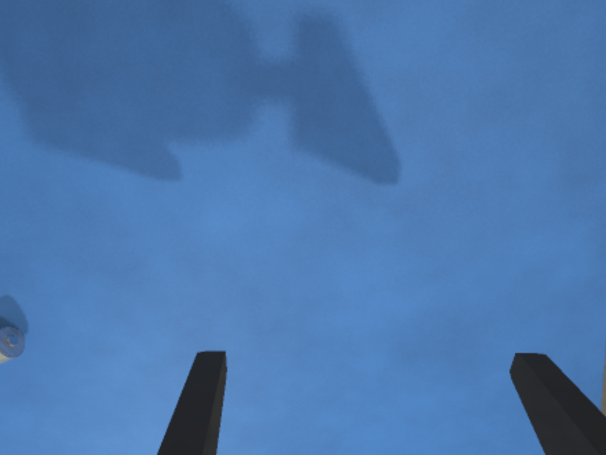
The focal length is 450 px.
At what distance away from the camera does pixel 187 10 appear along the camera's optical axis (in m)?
0.138

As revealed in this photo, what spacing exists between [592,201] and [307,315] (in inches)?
4.76

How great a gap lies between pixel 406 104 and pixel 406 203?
38 millimetres

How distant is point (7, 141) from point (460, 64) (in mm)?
155

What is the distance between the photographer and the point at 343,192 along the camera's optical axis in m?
0.169

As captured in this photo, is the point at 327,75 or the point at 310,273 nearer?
the point at 327,75

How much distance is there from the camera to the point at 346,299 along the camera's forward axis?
19.4cm

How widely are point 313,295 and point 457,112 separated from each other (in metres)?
0.091

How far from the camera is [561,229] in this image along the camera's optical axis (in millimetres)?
180

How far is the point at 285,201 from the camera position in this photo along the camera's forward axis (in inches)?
6.71

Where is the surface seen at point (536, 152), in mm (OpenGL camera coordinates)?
(84, 27, -163)

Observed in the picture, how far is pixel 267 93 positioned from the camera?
15.1cm

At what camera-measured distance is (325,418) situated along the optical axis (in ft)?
0.759

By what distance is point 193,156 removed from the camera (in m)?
0.161

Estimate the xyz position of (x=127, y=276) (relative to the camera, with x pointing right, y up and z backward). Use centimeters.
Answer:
(-7.2, -2.0, -18.5)

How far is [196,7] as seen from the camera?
0.138m

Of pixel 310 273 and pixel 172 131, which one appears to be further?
pixel 310 273

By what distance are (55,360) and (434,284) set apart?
0.173 m

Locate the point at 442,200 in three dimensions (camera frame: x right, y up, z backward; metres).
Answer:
(0.053, 0.010, -0.172)

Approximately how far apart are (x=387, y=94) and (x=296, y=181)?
4.3 cm
